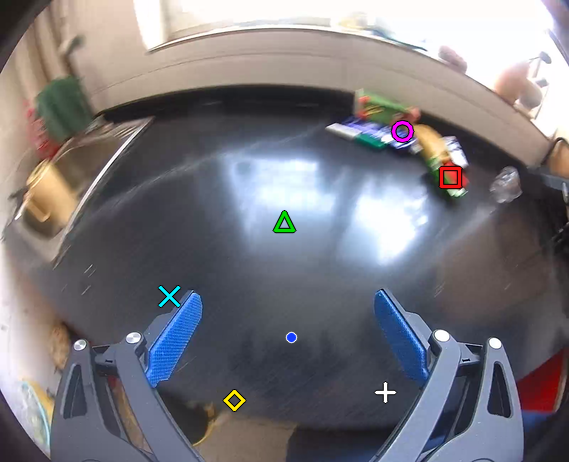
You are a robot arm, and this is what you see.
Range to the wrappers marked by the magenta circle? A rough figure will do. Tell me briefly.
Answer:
35 cm, roughly.
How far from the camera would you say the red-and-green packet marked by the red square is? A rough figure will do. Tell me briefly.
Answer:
I'd estimate 27 cm.
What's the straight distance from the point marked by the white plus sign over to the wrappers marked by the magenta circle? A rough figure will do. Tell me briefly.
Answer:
~42 cm
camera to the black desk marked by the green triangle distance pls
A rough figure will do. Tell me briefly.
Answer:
I'd say 25 cm.
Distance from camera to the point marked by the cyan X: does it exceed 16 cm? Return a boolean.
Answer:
true
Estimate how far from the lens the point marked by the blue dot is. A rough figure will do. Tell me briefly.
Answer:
Depth: 19 cm.
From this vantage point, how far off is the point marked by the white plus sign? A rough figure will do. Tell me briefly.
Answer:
That's 15 cm.
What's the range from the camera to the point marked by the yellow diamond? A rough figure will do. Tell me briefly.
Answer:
It's roughly 15 cm from the lens.
